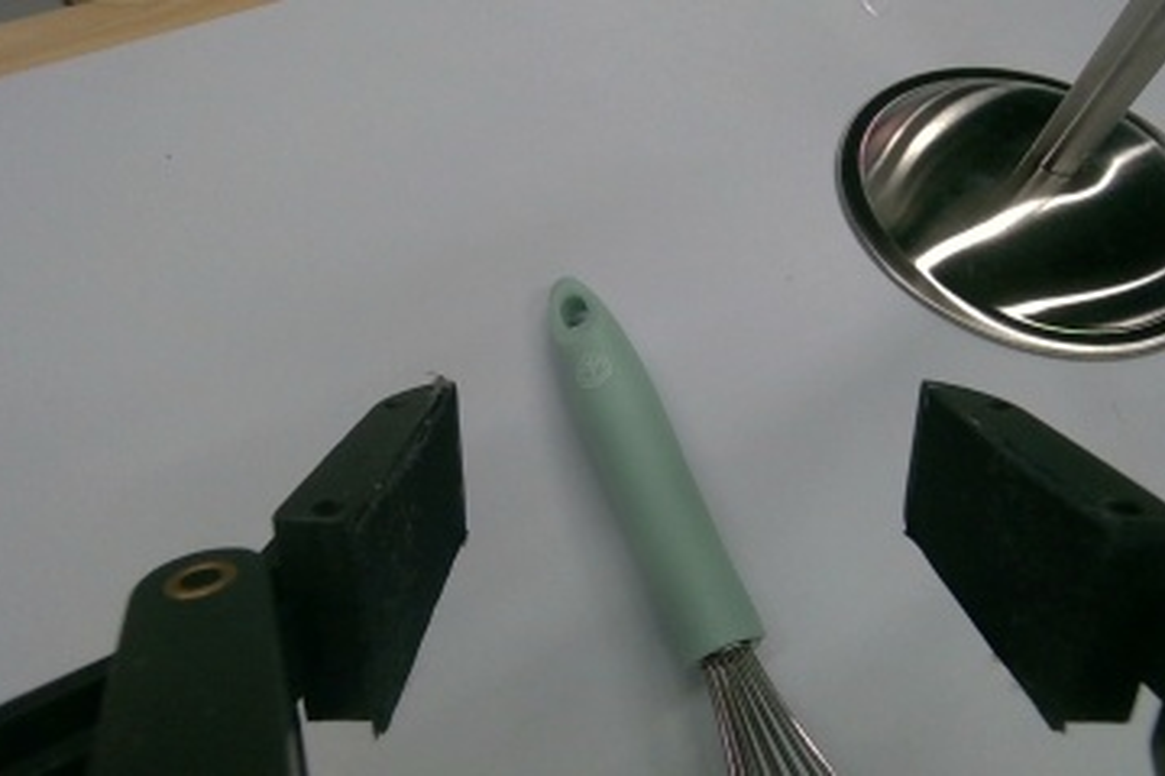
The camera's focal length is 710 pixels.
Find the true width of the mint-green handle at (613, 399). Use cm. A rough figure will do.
roughly 2 centimeters
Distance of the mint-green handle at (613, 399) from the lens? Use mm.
roughly 196 millimeters
